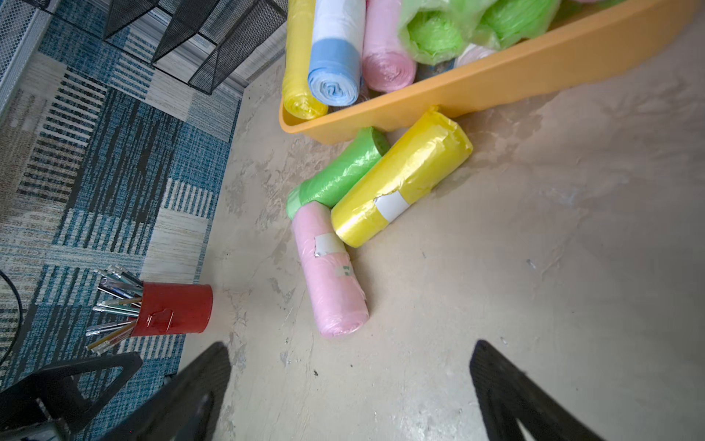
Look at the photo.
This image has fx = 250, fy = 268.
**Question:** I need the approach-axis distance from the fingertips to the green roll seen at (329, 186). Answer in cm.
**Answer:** 20.9

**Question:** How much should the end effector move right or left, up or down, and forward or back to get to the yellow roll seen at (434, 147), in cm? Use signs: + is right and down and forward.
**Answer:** [+6.6, -4.7, +13.5]

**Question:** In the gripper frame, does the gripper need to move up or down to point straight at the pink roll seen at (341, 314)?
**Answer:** down

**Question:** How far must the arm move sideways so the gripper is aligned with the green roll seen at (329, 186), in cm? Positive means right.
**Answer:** -2.4

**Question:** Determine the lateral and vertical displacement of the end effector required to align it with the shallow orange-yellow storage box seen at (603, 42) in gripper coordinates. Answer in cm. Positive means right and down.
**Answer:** [+13.1, -10.7]

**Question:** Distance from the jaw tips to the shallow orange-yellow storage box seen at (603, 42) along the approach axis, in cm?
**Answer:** 9.1

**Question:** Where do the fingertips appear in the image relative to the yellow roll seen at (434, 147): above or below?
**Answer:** below

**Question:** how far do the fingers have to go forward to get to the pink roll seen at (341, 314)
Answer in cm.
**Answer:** 9.8

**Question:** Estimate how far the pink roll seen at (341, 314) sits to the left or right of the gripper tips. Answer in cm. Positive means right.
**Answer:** -0.7

